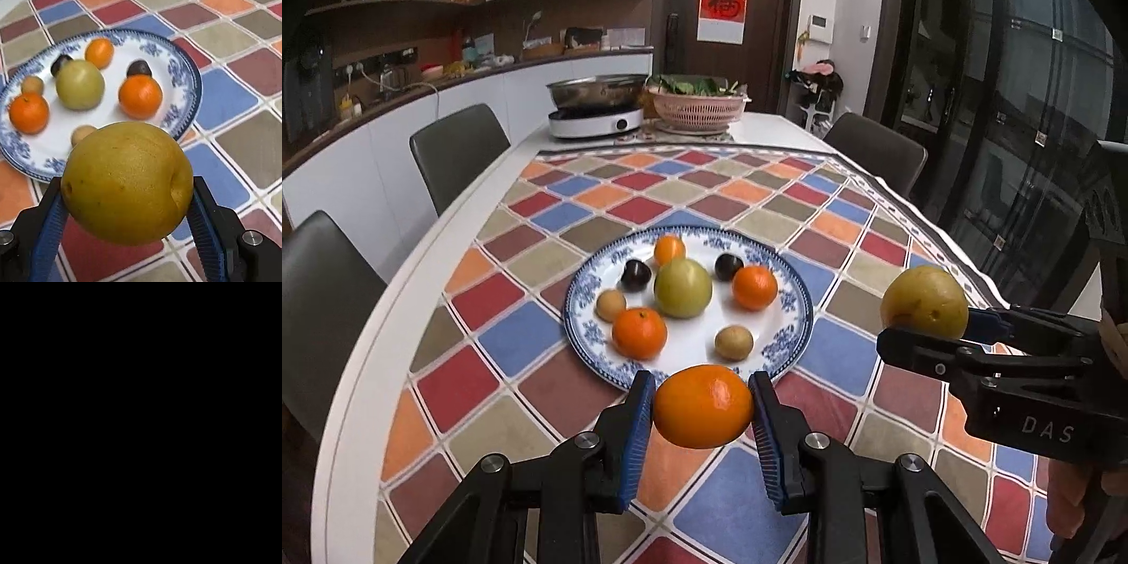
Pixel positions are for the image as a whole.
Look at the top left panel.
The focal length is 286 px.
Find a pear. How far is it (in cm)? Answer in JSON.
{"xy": [128, 188], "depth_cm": 9.1}
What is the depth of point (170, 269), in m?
0.170
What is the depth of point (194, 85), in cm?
27.0
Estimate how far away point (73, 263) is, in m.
0.181
